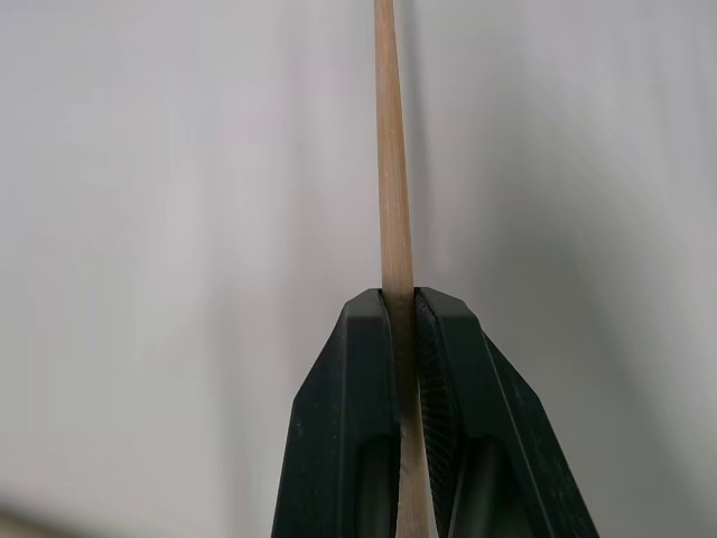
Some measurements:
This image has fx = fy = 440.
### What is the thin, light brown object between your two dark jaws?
It is a slender wooden stick that looks like a chopstick.

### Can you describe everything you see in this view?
My two dark gripper jaws reach up from the bottom of the view, with a thin, light brown wooden stick between them. Behind them is a plain, pale, blurry surface with soft shadows. A blurred brownish patch shows in the bottom-left corner.

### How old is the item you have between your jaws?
I can't tell its age from this photo.

### How much extra distance from the camera does the surface at (245, 332) have compared with the surface at (397, 276), in cm? No need to be exact. Just the number.
4

### Which one is more in the foreground, the single chopstick at (392, 191) or the surface at (217, 365)?
single chopstick at (392, 191)

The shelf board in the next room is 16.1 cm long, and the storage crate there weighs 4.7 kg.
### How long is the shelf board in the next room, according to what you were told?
16.1 cm

